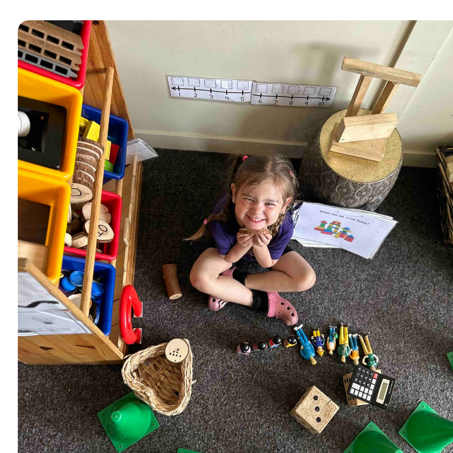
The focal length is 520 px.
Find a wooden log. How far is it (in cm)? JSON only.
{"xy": [381, 72], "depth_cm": 165.9}
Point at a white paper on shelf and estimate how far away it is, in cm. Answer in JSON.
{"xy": [341, 227], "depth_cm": 194.3}
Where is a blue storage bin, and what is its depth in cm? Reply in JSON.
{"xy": [117, 138], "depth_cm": 192.0}
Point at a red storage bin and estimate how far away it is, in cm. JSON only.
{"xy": [82, 62], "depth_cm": 142.9}
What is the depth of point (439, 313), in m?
2.059
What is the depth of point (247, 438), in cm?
183.6
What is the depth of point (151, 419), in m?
1.811
